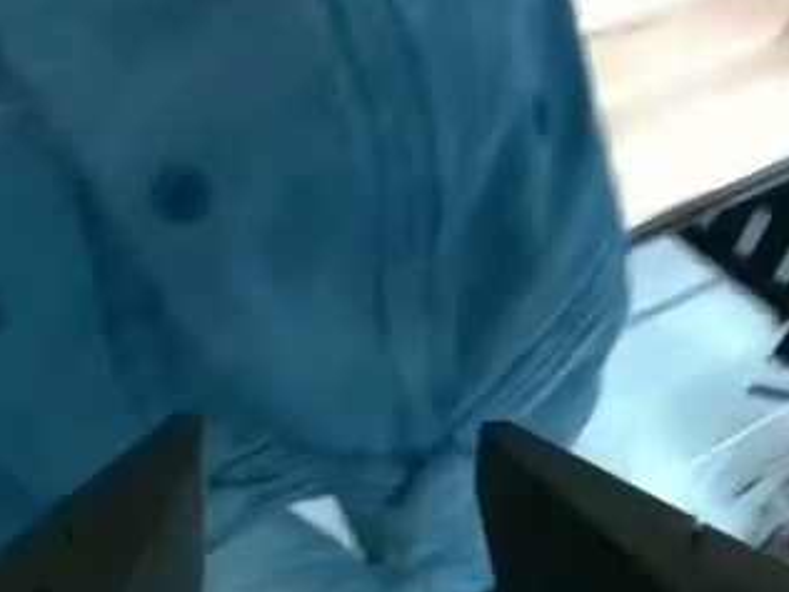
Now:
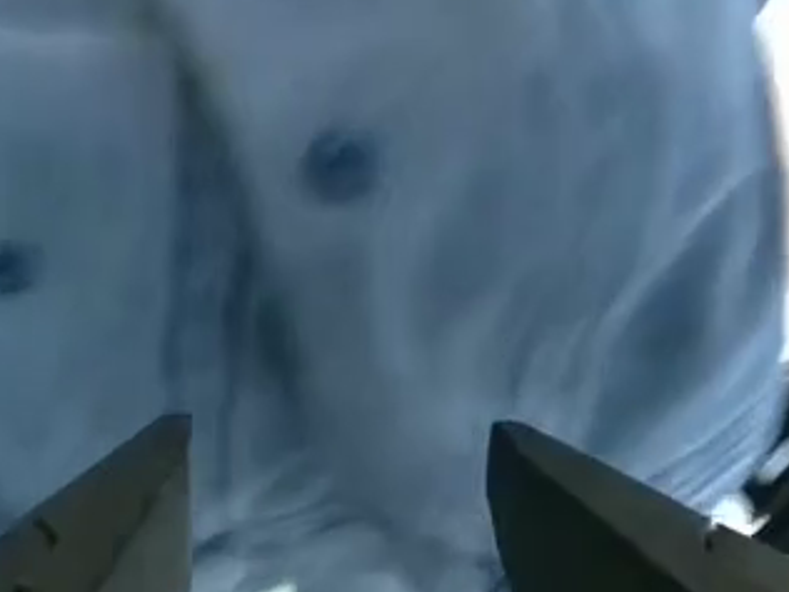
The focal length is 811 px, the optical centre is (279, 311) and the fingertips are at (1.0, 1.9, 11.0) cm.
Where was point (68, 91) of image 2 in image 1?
out of view
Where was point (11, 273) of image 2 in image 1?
out of view
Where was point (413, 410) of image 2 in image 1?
[300, 359]
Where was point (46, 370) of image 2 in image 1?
[31, 386]
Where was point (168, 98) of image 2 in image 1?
[49, 148]
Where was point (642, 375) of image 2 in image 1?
[488, 279]
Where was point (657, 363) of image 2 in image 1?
[496, 266]
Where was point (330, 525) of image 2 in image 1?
[295, 450]
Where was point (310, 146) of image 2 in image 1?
[151, 185]
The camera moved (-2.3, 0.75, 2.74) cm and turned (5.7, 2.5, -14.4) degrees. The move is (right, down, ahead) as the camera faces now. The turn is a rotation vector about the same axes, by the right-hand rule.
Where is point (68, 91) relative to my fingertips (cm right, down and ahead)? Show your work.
Match in image 1: out of view, so can't triangulate
Depth ≈ 12.7 cm
Right of the camera = (x − centre x) × depth / focal length = (68 − 279) × 12.7 / 811 = -3.3 cm
Down from the camera = (y − centre y) × depth / focal length = (91 − 311) × 12.7 / 811 = -3.4 cm
From the fingertips = (right, down, depth) − fingertips = (-3.3, -3.4, 12.7) − (1.0, 1.9, 11.0) = (-4.3, -5.3, 1.7) cm
Would closing now pinch that exact spot? no
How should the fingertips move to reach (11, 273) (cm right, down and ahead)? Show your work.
Match in image 1: out of view, so can't triangulate
Depth ≈ 13.2 cm
Right of the camera = (x − centre x) × depth / focal length = (11 − 279) × 13.2 / 811 = -4.4 cm
Down from the camera = (y − centre y) × depth / focal length = (273 − 311) × 13.2 / 811 = -0.6 cm
From the fingertips = (right, down, depth) − fingertips = (-4.4, -0.6, 13.2) − (1.0, 1.9, 11.0) = (-5.4, -2.5, 2.2) cm
Would closing now pinch that exact spot? no
